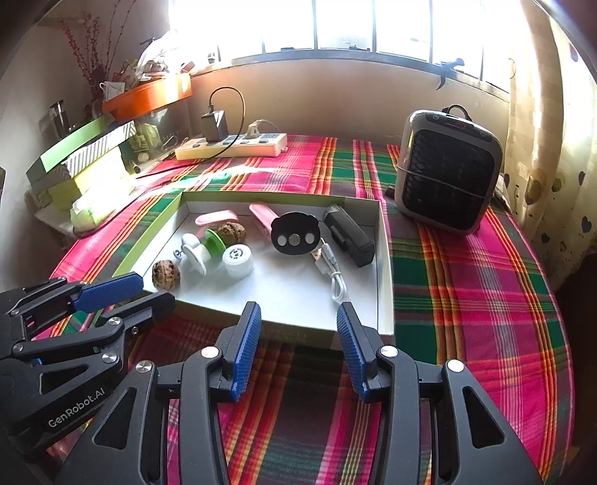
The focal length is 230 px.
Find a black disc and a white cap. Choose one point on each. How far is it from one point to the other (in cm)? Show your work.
Black disc: at (294, 232), depth ≈ 21.7 cm
White cap: at (237, 260), depth ≈ 19.8 cm
Difference across the image ≈ 5.6 cm
Depth difference = 21.7 - 19.8 = 1.9 cm
Straight-line distance = √(difference across the image² + depth difference²) = √(5.6² + 1.9²) = 5.9 cm
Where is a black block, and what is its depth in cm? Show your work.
Pixel: (350, 234)
Edge pixels: (338, 245), (359, 226)
Apparent size = √((359 - 338)² + (245 - 226)²) = 28 px
Physical size ≈ 2.6 cm
Distance = focal length × physical size / apparent size = 230 × 2.6 / 28 = 21.4 cm
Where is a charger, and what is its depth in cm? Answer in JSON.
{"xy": [214, 127], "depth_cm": 40.8}
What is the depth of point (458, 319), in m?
0.160
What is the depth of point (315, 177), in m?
0.336
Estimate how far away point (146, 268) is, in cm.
21.2
